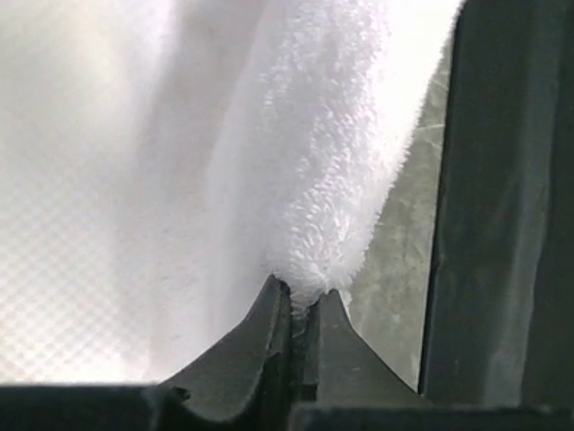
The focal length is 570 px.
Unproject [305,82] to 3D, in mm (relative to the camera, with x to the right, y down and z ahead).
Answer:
(5, -37, 159)

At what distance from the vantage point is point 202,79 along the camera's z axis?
0.22 meters

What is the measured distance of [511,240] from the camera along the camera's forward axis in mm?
295

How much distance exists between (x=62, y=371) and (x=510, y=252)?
0.22 meters

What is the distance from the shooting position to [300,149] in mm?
153

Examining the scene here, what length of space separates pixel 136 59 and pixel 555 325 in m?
0.26

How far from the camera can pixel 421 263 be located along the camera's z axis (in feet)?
0.93

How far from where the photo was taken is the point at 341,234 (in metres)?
0.14

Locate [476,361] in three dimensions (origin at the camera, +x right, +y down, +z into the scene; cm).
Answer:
(10.3, 7.9, 30.1)

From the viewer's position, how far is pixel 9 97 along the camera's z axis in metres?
0.21

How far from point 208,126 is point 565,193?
0.20 metres

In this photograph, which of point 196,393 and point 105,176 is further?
point 105,176

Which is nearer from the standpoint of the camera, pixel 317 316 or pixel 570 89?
pixel 317 316

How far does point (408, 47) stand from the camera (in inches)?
6.39

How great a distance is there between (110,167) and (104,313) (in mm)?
56

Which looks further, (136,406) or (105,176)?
(105,176)

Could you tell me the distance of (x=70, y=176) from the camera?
0.22m

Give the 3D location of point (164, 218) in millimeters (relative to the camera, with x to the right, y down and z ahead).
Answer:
(-47, 1, 225)

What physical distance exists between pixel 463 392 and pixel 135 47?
23.5cm

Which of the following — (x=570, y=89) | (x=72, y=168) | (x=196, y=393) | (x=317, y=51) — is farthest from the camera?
(x=570, y=89)

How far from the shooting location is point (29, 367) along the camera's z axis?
0.722 feet

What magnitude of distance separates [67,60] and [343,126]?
0.379ft

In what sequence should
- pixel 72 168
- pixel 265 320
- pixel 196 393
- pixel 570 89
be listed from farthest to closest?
pixel 570 89 → pixel 72 168 → pixel 265 320 → pixel 196 393
